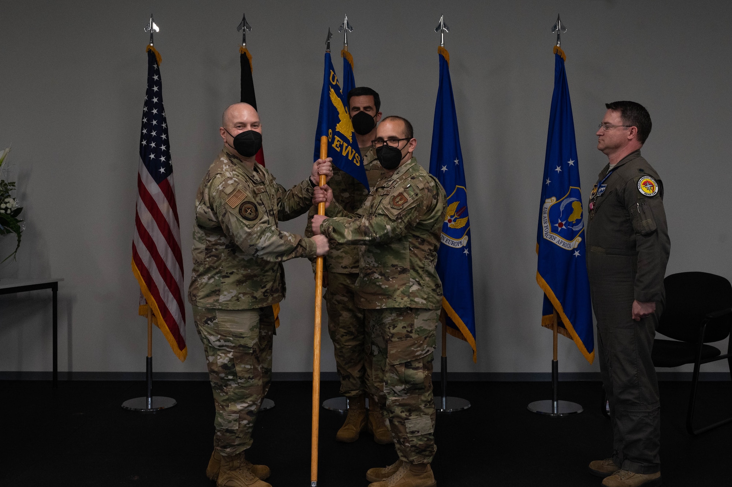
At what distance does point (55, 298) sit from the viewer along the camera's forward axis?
4.36 meters

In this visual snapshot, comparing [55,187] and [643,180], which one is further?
[55,187]

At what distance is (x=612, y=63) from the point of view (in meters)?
4.53

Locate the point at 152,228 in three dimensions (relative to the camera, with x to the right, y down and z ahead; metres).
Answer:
(-1.47, -0.10, 3.86)

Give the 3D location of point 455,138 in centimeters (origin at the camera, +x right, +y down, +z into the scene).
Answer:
(62, -73, 392)

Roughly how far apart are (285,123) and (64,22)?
198cm

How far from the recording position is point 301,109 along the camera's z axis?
4.59m

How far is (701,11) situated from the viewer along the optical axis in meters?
4.52

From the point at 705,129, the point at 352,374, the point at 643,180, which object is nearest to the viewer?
the point at 643,180

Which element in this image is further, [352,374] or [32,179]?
[32,179]

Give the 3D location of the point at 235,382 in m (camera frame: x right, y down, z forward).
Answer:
(-0.60, 0.64, 2.57)

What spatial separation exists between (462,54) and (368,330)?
259 cm

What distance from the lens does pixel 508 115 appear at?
15.0ft

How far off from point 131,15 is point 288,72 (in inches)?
53.7

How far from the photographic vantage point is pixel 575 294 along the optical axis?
3.75 meters

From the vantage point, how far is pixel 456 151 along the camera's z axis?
391cm

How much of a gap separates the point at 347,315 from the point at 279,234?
1002 millimetres

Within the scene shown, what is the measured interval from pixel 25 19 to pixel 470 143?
377 cm

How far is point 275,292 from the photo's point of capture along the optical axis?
2729 mm

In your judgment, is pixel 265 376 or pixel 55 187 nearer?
pixel 265 376

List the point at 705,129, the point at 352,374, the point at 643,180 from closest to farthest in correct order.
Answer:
the point at 643,180 → the point at 352,374 → the point at 705,129

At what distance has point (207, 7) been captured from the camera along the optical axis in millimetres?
4594

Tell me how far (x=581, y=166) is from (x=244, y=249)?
315 cm
